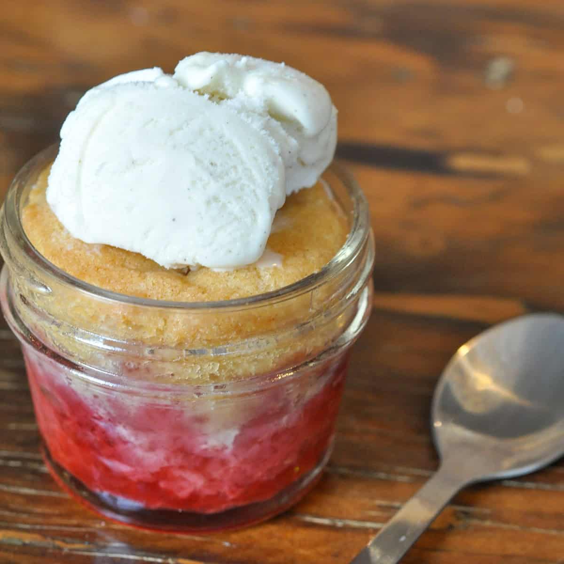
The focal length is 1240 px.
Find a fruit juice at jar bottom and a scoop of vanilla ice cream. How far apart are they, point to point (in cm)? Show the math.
Fruit juice at jar bottom: at (186, 439), depth ≈ 23.8 cm
Scoop of vanilla ice cream: at (191, 159), depth ≈ 22.6 cm
Gap in the image plane ≈ 5.3 cm
Depth gap = 23.8 - 22.6 = 1.2 cm
Straight-line distance = sqrt(gap in the image plane^2 + depth gap^2) = sqrt(5.3^2 + 1.2^2) = 5.4 cm
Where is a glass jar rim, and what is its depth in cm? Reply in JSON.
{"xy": [223, 304], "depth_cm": 22.3}
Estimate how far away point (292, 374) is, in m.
0.24
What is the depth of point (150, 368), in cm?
22.9
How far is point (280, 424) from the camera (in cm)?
24.4
